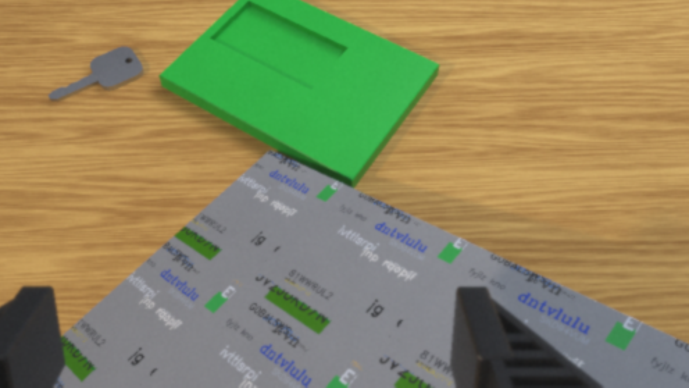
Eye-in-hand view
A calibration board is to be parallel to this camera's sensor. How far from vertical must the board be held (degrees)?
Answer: 59
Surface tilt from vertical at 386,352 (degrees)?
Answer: 69
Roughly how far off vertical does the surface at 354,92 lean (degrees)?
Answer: 90
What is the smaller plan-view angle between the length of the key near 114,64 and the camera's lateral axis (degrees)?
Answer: 34
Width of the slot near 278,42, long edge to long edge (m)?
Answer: 0.035
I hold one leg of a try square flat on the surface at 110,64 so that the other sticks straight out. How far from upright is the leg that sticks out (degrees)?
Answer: 0
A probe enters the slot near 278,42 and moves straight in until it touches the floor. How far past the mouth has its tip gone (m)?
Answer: 0.004
